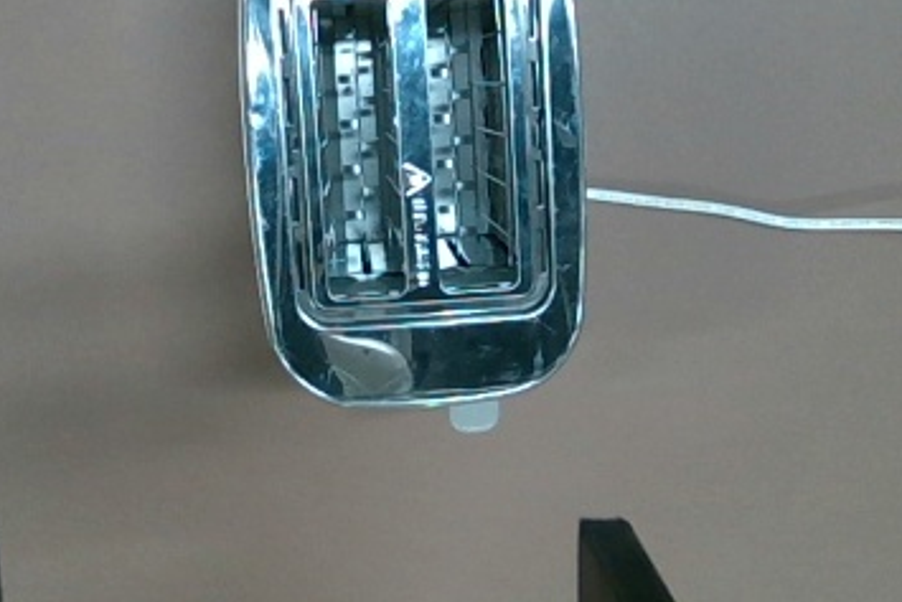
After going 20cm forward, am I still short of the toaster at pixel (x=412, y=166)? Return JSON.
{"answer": true}
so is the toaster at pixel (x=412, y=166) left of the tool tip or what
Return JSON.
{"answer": false}
